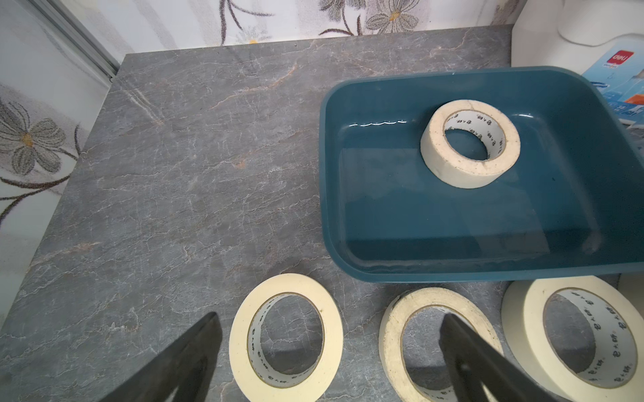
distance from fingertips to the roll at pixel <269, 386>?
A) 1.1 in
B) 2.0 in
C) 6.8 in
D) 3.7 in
C
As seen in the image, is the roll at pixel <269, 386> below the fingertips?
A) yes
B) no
A
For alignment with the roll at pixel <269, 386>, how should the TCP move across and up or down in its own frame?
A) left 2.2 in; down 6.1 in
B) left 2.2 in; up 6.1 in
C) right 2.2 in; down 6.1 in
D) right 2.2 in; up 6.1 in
A
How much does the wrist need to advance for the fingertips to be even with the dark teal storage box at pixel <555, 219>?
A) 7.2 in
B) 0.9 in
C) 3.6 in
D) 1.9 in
A
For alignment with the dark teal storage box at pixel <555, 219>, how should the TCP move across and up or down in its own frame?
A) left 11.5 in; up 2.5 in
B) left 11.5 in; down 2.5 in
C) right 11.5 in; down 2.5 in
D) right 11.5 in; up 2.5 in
C
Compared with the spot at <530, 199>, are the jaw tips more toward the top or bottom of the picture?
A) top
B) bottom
B
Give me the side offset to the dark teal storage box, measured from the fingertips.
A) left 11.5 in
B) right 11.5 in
B
